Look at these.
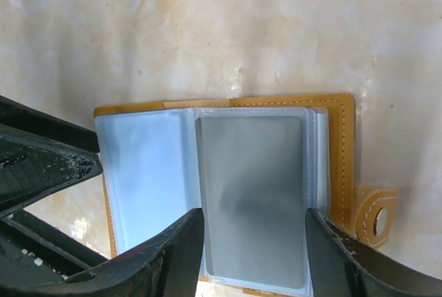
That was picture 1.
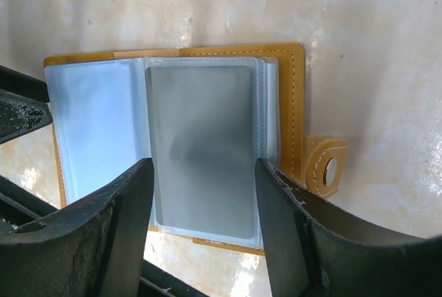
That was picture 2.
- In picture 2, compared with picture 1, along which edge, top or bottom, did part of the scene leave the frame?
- top
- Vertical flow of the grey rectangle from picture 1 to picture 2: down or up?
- up
